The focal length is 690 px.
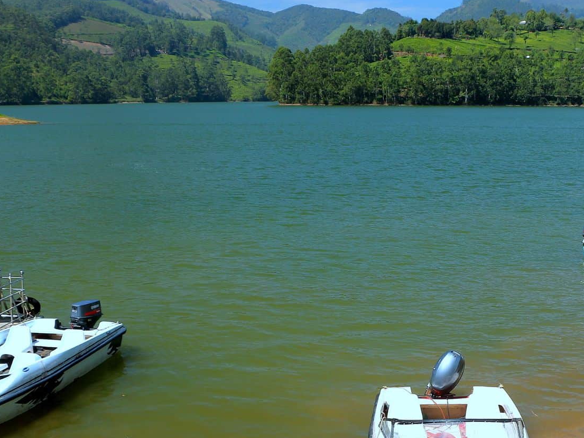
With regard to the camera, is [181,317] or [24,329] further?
[181,317]

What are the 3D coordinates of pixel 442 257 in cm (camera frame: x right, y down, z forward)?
(569, 147, 2567)

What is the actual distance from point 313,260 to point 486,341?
31.9 feet

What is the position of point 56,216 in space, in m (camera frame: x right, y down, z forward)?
(-11.70, -0.13, 35.75)

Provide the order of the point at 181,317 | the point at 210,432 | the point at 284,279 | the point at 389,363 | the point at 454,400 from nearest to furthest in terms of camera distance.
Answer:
the point at 454,400, the point at 210,432, the point at 389,363, the point at 181,317, the point at 284,279

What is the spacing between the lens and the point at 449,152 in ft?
217

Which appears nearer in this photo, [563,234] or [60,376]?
[60,376]

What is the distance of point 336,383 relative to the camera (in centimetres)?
1492

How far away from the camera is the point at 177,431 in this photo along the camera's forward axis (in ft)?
43.3

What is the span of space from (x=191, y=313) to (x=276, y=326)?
2.65m

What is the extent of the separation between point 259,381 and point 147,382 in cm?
244

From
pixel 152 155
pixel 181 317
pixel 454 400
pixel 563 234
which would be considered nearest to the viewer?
pixel 454 400

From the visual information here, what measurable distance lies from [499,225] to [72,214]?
21236mm

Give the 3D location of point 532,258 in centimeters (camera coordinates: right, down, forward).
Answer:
(921, 150, 2560)

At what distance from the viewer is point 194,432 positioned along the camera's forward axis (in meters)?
13.2

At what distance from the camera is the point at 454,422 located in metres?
10.3

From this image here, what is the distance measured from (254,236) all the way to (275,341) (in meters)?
12.7

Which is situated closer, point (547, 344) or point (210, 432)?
point (210, 432)

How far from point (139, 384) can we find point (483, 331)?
868 cm

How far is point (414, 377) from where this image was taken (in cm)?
1494

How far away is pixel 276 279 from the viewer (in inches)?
909

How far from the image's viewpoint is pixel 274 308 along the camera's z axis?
2008 cm

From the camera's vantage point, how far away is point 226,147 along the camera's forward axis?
77.3m
